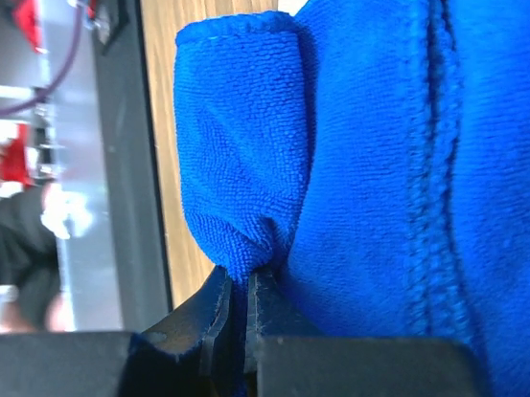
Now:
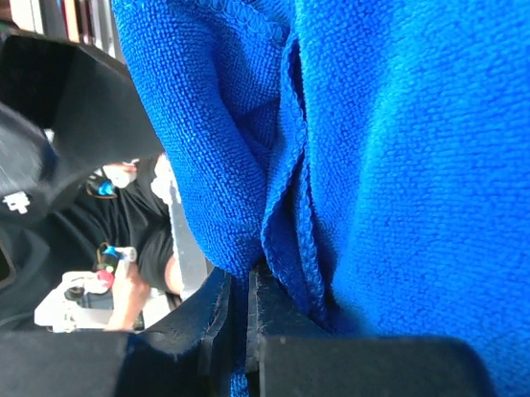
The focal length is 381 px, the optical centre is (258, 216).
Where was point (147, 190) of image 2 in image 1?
[30, 224]
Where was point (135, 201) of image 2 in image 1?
[12, 236]
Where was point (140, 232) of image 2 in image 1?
[17, 272]
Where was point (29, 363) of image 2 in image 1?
on the gripper
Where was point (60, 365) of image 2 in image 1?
on the gripper
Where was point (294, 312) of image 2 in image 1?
on the gripper
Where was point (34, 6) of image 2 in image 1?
out of view
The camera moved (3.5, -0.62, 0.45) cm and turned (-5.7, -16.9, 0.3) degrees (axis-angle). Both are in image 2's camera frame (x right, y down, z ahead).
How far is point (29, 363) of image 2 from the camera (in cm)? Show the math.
In image 1: it moves with the camera, so can't triangulate
Depth ~ 3.2 cm
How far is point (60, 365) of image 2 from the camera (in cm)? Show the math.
In image 1: it moves with the camera, so can't triangulate
Depth ~ 3.2 cm
